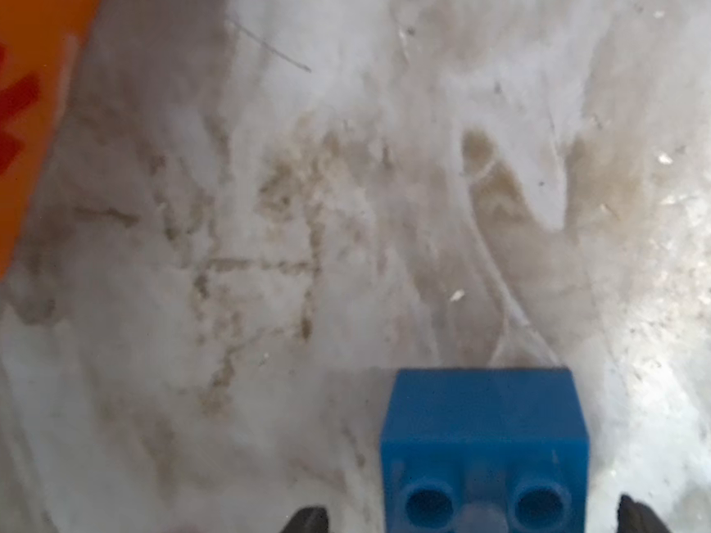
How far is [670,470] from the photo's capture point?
0.098 metres

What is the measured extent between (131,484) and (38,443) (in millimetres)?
19

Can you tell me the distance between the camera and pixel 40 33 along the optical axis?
86 millimetres

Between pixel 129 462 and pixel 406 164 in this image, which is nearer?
pixel 406 164

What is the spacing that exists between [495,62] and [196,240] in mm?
58

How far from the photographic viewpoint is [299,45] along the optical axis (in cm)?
8.7

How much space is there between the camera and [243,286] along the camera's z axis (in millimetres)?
104

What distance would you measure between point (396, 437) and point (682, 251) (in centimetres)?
5.4

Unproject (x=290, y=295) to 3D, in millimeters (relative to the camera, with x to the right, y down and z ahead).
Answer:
(-10, 5, 103)

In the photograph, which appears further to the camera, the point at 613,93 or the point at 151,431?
the point at 151,431

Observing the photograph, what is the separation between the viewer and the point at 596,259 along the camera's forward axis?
0.287ft

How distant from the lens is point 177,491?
12.3 cm

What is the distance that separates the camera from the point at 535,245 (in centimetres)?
8.9

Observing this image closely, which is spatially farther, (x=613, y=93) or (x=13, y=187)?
(x=13, y=187)

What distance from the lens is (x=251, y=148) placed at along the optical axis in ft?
0.311

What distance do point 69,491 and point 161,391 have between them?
31 mm

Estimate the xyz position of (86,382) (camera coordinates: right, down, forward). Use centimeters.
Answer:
(-4.8, 1.9, 11.8)

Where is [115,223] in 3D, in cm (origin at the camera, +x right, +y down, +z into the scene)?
(-3.9, -0.7, 10.5)

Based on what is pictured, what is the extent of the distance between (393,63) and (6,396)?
3.73 inches

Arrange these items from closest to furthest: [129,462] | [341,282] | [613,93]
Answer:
[613,93], [341,282], [129,462]

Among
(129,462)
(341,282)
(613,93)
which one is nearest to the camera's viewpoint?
(613,93)

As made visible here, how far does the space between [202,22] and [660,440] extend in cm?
10.3

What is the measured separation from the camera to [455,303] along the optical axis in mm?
96
